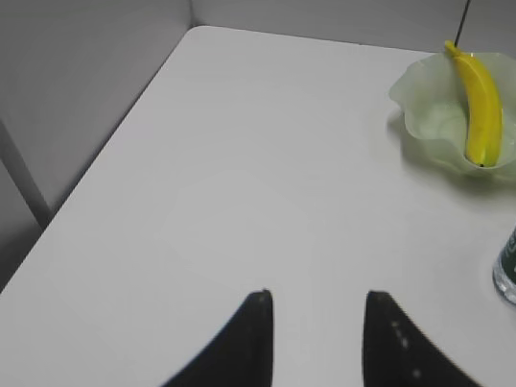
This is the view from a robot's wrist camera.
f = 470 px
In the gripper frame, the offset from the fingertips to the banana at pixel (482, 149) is 17.5cm to the right, 5.2cm down and 37.3cm forward.
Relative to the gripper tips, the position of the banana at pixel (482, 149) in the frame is higher.
